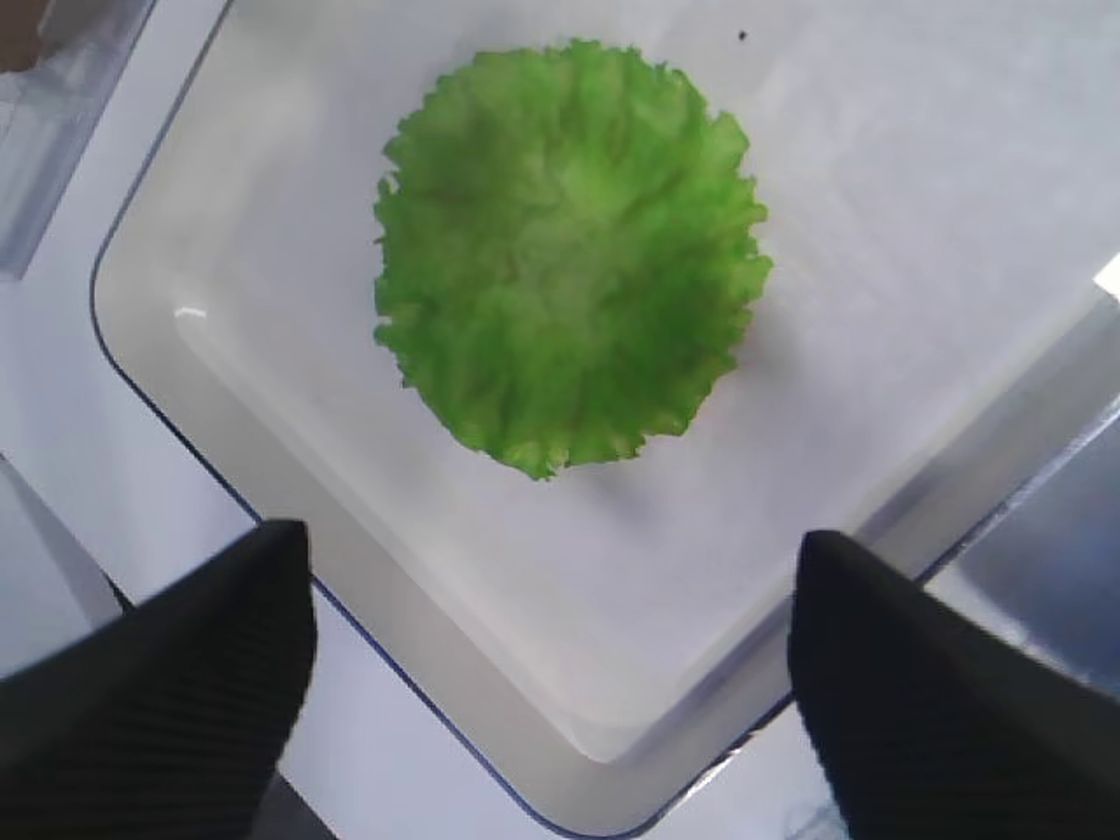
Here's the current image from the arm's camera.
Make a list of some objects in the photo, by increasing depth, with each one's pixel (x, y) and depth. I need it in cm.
1. white enamel tray: [940, 182]; 21.1 cm
2. green lettuce: [573, 268]; 23.1 cm
3. clear plastic container: [49, 112]; 32.2 cm

